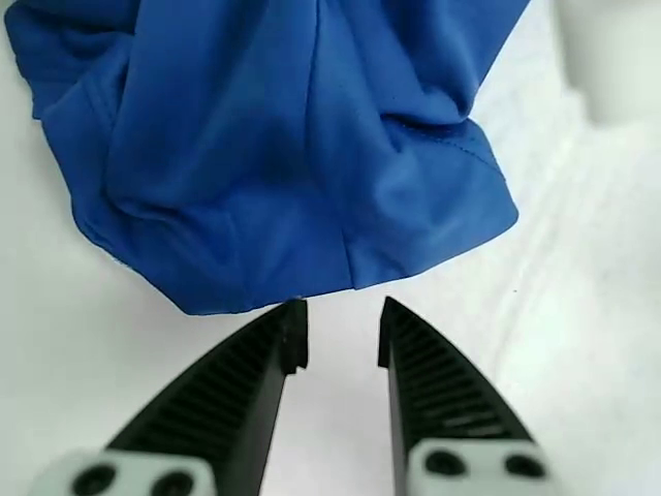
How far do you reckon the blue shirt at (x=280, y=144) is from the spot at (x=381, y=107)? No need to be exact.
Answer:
32 millimetres
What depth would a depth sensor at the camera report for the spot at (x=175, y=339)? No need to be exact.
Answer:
214 millimetres
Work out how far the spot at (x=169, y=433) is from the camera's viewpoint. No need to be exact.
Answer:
84 millimetres
